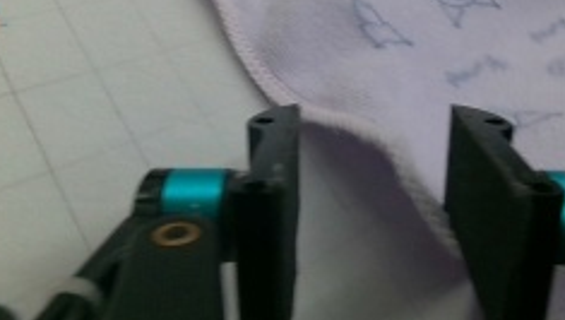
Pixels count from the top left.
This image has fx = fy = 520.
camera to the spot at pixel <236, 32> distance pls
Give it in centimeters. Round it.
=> 15 centimeters.
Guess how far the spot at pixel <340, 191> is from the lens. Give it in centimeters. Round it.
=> 14 centimeters.
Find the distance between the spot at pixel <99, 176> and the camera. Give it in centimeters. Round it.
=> 13 centimeters.
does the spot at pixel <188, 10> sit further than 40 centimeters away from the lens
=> No.
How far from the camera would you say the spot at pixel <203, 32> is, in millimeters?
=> 157 millimeters.
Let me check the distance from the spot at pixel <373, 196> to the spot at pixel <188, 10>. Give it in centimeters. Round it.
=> 8 centimeters.
